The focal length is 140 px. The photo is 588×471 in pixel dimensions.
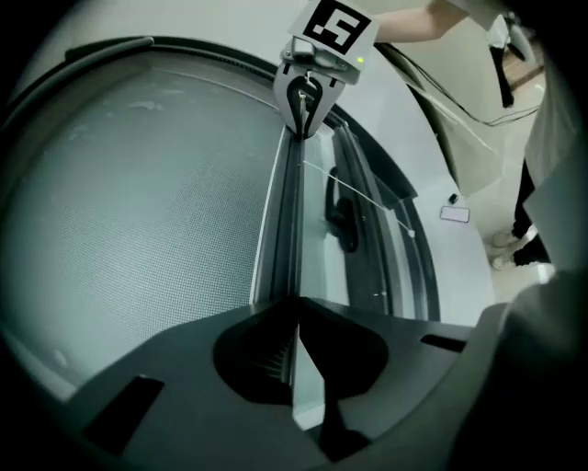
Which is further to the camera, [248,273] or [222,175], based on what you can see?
[222,175]

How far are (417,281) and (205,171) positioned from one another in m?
0.934

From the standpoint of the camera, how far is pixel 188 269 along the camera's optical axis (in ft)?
0.420

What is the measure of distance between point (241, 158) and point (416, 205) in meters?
1.010

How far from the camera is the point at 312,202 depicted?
0.266 meters

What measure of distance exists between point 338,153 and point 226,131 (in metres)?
0.299

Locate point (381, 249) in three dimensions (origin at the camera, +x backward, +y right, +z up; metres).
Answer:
(-0.216, 0.151, -0.028)

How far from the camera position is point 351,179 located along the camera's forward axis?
298mm

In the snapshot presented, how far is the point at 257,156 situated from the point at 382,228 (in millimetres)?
265

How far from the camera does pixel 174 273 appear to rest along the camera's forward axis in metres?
0.118

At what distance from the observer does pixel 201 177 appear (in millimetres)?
166

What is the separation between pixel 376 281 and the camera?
20.0cm

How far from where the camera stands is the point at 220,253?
152 millimetres

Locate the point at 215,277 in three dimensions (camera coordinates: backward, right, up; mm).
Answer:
(-140, -89, -49)

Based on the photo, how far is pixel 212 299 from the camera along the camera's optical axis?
13.4 centimetres

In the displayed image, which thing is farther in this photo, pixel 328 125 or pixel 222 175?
pixel 328 125

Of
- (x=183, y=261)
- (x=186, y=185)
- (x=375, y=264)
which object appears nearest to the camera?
(x=183, y=261)
